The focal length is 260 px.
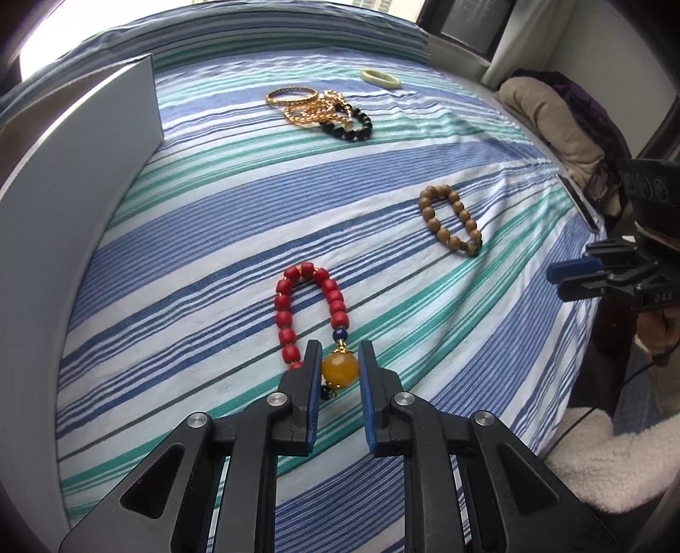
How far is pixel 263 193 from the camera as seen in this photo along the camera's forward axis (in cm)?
18.9

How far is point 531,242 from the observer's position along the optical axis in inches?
9.78

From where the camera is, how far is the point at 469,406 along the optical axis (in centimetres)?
14.5

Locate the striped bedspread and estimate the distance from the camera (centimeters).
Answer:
[212, 238], 16.2 centimeters

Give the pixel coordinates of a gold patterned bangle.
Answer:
[290,95]

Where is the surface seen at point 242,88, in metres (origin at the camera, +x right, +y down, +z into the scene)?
(-0.130, -0.264, 0.271)

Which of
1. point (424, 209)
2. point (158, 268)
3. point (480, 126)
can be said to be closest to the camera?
point (158, 268)

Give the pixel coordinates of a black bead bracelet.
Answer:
[349, 124]

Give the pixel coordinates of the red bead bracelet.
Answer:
(310, 314)

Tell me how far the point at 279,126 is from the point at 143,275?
0.199m

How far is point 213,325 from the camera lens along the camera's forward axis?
0.136 m

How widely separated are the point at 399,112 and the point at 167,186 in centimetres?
30.9

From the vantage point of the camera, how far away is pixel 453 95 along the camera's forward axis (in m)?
0.462

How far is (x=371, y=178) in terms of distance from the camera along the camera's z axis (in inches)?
8.79

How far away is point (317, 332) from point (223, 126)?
232mm

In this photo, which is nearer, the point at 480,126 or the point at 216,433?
the point at 216,433

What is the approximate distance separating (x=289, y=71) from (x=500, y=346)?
470 mm

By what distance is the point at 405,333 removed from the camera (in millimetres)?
160

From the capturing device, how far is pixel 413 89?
0.393 meters

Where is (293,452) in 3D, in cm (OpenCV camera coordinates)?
(-1.4, 5.3, 6.8)

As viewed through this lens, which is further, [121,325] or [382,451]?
[121,325]

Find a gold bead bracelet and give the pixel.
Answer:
(315, 110)
